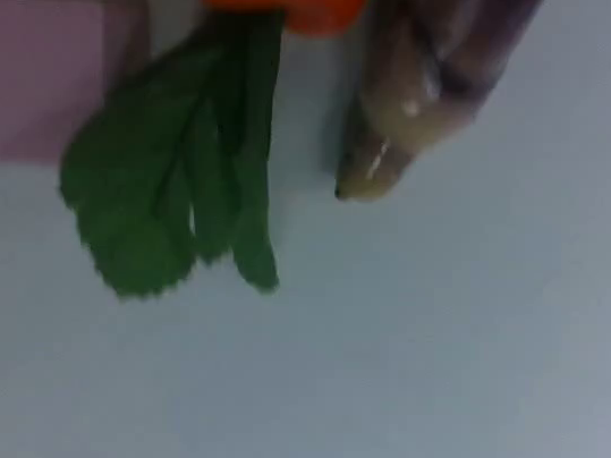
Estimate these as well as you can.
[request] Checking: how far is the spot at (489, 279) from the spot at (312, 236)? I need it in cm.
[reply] 4.3 cm
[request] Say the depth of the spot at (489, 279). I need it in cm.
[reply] 23.9 cm
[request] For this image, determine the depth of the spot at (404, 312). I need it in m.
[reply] 0.242 m
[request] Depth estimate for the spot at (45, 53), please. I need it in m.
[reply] 0.210 m
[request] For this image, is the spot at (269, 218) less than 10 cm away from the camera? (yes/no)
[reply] No
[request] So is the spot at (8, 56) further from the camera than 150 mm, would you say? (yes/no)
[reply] Yes
